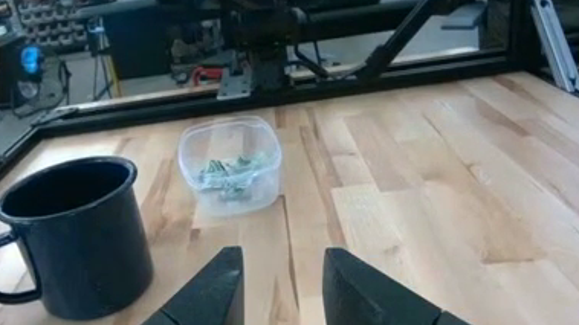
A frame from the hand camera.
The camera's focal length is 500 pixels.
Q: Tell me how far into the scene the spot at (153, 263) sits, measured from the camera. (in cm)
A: 32.8 cm
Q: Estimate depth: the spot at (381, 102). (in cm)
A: 51.0 cm
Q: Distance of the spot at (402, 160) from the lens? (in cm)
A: 40.9 cm
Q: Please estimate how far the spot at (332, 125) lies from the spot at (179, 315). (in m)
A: 0.414 m
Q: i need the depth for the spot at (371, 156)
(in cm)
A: 42.1 cm
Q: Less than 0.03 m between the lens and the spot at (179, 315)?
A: Nope
